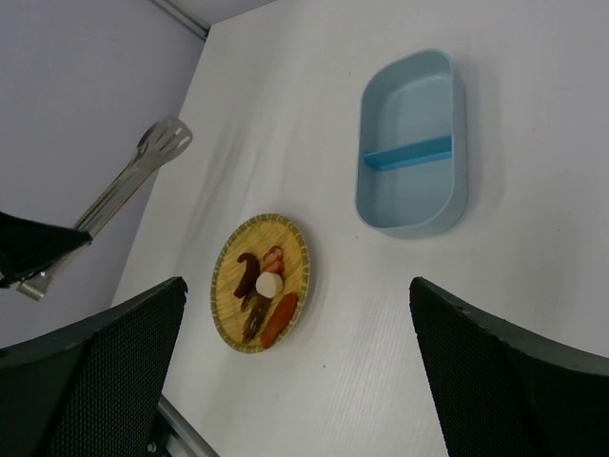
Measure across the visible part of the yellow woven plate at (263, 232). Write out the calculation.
Actual size ≈ 17.7 cm
Edge pixels: (259, 215), (259, 351)
Apparent size = 351 - 215 = 136 px
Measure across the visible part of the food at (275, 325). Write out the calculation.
Actual size ≈ 6.8 cm
Edge pixels: (264, 346), (294, 293)
Apparent size = √((294 - 264)² + (346 - 293)²) = 61 px
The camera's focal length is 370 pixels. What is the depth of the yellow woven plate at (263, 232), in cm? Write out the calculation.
Depth = focal length · actual size / apparent size = 370 · 17.7 / 136 = 48.2 cm
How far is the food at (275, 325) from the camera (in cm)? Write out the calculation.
Depth = focal length · actual size / apparent size = 370 · 6.8 / 61 = 41.2 cm
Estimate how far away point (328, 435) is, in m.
0.38
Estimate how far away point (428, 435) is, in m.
0.32
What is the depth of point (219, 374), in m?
0.51
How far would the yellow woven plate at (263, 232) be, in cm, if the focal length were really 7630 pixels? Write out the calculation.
Depth = focal length · actual size / apparent size = 7630 · 17.7 / 136 = 993.0 cm
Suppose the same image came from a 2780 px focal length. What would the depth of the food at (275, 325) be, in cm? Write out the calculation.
Depth = focal length · actual size / apparent size = 2780 · 6.8 / 61 = 309.9 cm
